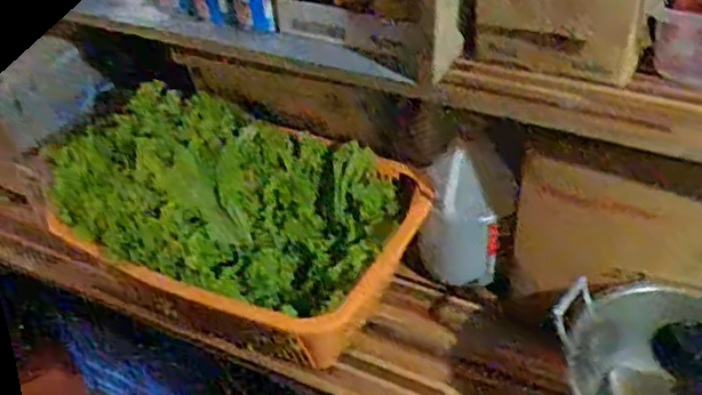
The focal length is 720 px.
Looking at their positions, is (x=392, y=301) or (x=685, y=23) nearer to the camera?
(x=685, y=23)

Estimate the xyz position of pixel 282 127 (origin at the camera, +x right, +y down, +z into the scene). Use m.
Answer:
(-0.102, -0.106, 1.089)

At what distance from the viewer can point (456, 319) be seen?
109.3cm

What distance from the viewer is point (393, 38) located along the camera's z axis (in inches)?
31.13

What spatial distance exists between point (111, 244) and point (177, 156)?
146 mm

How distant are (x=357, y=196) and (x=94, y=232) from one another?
1.261 ft

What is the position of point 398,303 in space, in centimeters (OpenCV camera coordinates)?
(7.2, 15.9, 109.2)

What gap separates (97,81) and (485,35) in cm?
61.3

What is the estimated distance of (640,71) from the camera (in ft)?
2.838

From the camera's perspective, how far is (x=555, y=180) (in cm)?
90.6

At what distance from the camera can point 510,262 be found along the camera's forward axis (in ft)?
3.432

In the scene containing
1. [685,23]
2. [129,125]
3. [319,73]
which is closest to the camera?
[685,23]

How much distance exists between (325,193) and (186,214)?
0.241 m

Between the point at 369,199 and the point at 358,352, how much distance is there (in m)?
0.234

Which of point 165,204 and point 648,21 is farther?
point 165,204

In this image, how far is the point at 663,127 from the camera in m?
0.783

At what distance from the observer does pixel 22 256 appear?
3.851 ft

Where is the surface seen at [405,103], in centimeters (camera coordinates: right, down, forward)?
(7.1, -12.3, 94.7)

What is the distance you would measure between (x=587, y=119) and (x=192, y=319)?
0.603m

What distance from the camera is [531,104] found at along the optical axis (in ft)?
2.821

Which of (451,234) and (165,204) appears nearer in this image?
(165,204)

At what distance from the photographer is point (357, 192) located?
1.110 m

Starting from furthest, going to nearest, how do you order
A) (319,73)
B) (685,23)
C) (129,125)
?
(129,125)
(319,73)
(685,23)
